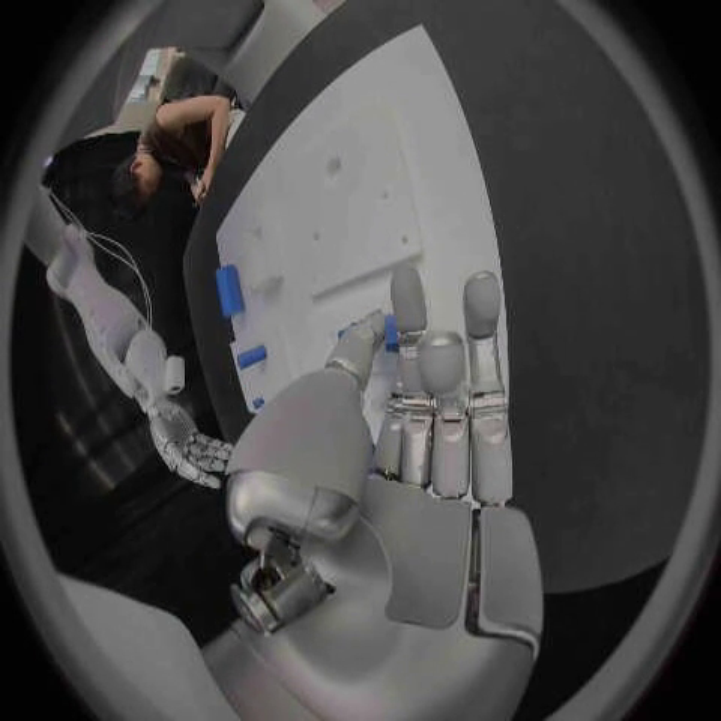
I need to know: is the surface at <202, 379> nearer the camera than the surface at <524, 473> is? Answer yes or no.
no
What's the range from the camera to the surface at <307, 230>?
It's roughly 0.180 m from the lens.
Would you say the surface at <275, 197> sits under 0.1 m away from the camera? Answer yes or no.
no
Distance of the surface at <319, 214> from the lens?
Close to 0.168 m.
does the surface at <454, 235> exceed 0.078 m in distance from the camera
Answer yes or no.
yes
How much distance lies between the surface at <524, 473> and the surface at <454, 235>, point to point?
Looks like 0.169 m.
Quick one: depth of the surface at <469, 177>?
I'd estimate 0.104 m.
